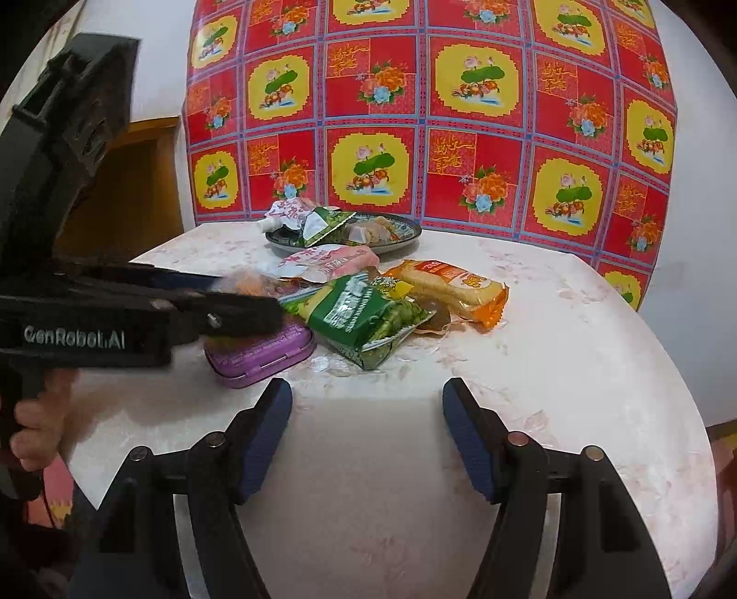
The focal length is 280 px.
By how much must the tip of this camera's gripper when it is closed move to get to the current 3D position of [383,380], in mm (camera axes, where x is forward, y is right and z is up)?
(8, 6, 1)

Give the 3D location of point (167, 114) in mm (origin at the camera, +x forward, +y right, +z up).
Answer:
(368, -418, 401)

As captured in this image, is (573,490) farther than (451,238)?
No

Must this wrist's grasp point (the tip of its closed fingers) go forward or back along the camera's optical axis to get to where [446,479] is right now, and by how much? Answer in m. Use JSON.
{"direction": "back", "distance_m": 0.039}

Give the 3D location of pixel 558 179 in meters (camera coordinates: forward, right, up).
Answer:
(0.301, 0.264, 0.181)

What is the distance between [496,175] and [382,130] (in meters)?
0.17

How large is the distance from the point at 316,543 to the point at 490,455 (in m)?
0.06

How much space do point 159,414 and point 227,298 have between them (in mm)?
74

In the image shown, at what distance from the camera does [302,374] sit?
0.14m

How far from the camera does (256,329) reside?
124 mm

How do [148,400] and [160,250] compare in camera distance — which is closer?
[148,400]

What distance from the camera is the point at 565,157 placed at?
0.28 m

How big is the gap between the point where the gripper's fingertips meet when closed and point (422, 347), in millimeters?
45

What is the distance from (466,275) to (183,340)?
0.575 feet

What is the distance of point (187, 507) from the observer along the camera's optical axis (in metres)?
0.07

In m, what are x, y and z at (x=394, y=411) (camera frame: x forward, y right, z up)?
(0.120, 0.011, -0.046)

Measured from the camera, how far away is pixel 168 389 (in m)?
0.12

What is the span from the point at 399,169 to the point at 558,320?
291 mm

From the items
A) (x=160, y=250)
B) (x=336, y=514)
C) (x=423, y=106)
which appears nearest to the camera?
(x=336, y=514)

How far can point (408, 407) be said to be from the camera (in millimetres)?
123

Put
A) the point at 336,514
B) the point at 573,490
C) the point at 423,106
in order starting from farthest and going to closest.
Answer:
the point at 423,106 > the point at 336,514 > the point at 573,490

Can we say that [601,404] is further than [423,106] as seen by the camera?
No

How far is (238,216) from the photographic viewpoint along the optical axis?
0.46 m

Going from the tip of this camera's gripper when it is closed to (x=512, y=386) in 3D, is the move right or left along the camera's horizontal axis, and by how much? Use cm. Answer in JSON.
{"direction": "right", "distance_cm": 7.3}

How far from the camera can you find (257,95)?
0.34 m

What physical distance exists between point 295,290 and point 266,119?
375mm

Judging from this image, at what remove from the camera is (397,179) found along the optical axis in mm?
370
